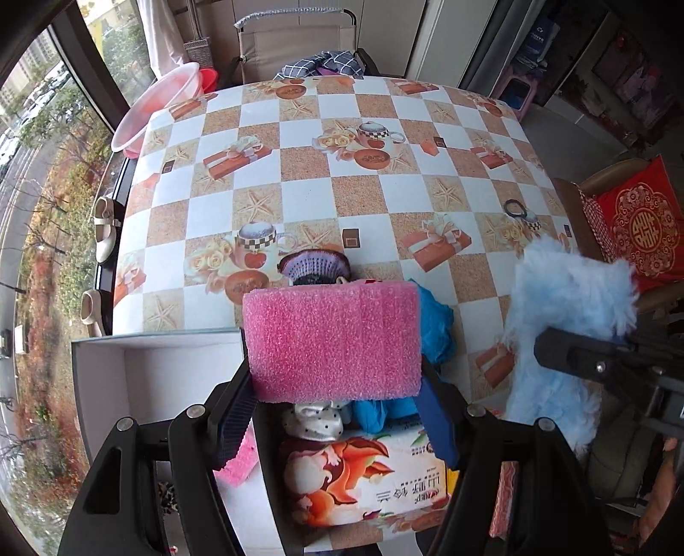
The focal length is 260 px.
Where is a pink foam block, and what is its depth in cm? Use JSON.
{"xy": [333, 342], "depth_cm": 9.6}
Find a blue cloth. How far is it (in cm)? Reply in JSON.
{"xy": [434, 329], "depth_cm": 23.1}
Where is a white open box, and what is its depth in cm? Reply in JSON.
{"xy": [157, 377], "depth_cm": 25.0}
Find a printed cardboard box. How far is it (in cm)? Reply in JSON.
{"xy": [368, 483], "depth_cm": 18.5}
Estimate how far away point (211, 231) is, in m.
0.299
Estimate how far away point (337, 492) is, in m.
0.182
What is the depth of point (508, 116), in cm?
39.6
